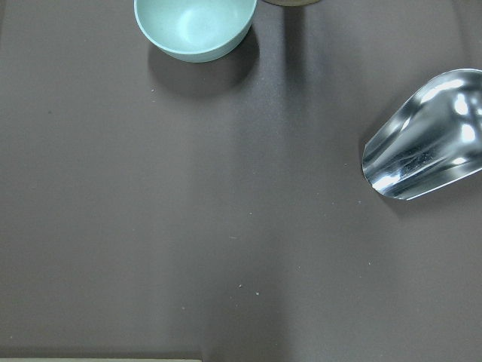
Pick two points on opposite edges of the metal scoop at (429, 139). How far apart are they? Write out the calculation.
Actual size ≈ 9.3 cm
Endpoints: (411, 96), (448, 183)
Apparent size = √((448 − 411)² + (183 − 96)²) = 95 px
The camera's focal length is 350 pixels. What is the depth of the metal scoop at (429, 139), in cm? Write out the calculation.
Distance from the camera = focal length × actual size ÷ apparent size = 350 × 9.3 ÷ 95 = 34.3 cm
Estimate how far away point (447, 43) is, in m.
0.385
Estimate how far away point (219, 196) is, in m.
0.383
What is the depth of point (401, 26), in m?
0.395
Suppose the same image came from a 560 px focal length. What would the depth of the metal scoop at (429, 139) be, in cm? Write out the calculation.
Distance from the camera = focal length × actual size ÷ apparent size = 560 × 9.3 ÷ 95 = 54.8 cm
